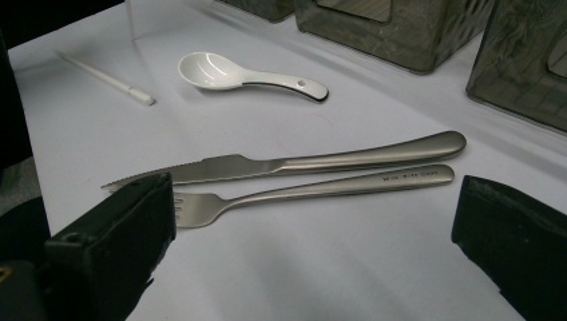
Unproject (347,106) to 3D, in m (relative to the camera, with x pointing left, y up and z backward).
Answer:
(-0.046, 0.039, -0.209)

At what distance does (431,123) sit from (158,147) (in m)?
0.193

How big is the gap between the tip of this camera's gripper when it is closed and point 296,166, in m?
0.066

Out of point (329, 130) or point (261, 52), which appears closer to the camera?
point (329, 130)

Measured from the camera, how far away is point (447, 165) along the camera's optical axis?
163mm

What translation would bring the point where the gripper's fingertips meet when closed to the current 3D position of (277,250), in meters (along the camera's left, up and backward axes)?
(0.012, -0.040, -0.037)

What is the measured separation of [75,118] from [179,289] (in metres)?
0.219

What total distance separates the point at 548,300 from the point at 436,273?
7.1 cm

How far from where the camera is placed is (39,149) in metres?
0.252

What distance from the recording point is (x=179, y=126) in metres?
0.233

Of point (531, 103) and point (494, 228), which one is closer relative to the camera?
point (494, 228)

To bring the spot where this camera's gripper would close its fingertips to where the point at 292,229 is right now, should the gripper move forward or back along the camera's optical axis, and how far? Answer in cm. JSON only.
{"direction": "forward", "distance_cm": 4.3}

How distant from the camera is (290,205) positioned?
166 millimetres

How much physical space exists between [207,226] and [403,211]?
4.21 inches

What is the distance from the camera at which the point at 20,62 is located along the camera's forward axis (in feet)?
1.298

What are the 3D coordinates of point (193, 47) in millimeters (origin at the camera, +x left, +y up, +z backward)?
(99, 125, -320)

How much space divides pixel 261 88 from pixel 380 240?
0.514 ft

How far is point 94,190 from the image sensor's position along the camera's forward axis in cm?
20.5

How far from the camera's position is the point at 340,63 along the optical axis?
0.245 m

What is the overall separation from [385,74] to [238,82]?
118 mm

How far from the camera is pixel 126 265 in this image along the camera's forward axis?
62 mm

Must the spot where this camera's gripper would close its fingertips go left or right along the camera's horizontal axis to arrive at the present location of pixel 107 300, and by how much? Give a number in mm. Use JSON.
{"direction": "left", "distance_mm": 43}

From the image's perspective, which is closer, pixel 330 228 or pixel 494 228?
pixel 494 228

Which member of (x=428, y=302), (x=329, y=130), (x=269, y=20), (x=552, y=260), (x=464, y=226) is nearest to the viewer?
(x=552, y=260)

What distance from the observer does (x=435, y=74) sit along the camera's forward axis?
0.700 feet

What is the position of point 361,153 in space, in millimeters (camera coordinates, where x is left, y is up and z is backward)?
(-47, 4, -175)

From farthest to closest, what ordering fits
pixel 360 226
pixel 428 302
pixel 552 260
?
pixel 360 226
pixel 428 302
pixel 552 260
